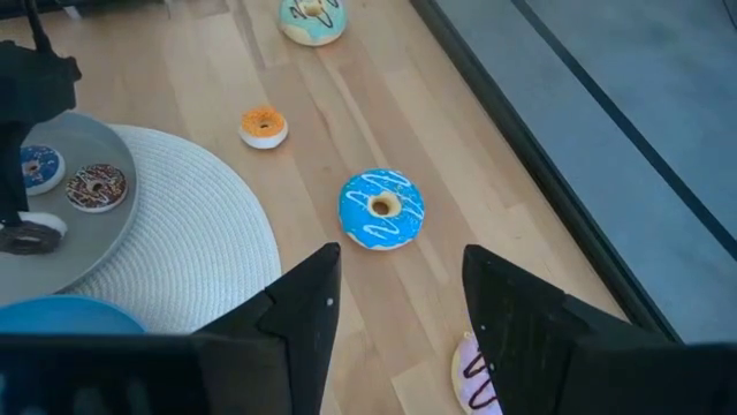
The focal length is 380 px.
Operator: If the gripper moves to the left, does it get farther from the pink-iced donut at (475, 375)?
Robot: yes
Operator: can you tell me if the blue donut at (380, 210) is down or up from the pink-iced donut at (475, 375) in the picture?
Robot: up
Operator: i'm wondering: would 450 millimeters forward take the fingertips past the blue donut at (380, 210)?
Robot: yes
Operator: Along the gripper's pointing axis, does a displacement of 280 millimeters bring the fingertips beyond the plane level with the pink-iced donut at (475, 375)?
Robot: yes
